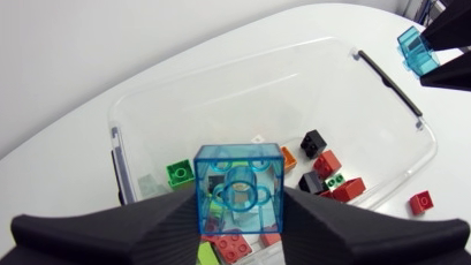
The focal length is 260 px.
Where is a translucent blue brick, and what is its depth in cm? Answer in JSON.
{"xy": [240, 190], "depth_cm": 8.6}
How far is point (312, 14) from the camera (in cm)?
67.0
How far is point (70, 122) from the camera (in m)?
0.420
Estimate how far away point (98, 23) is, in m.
0.381
